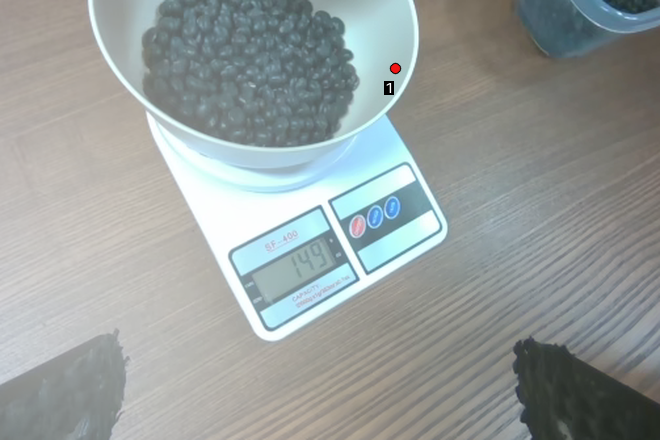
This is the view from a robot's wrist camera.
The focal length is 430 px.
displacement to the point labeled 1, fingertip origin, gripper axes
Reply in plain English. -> The gripper-frame move from the fingertips to the point labeled 1 is 3.6cm to the right, 3.8cm up and 18.0cm forward.
